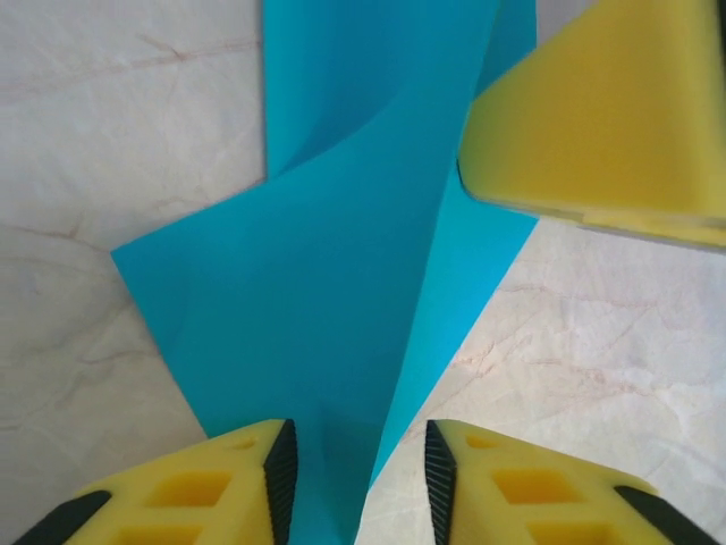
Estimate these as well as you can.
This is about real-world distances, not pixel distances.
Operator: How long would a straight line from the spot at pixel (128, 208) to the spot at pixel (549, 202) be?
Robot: 7.2 centimeters.
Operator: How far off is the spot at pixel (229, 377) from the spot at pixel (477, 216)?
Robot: 7.7 centimeters.
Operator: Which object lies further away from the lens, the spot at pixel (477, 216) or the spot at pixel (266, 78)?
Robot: The spot at pixel (477, 216).
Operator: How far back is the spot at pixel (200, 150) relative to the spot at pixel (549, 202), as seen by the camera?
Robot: 2.2 centimeters.
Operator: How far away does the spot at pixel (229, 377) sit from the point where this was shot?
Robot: 8.9 centimeters.
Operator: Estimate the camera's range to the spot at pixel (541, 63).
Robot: 6.3 centimeters.
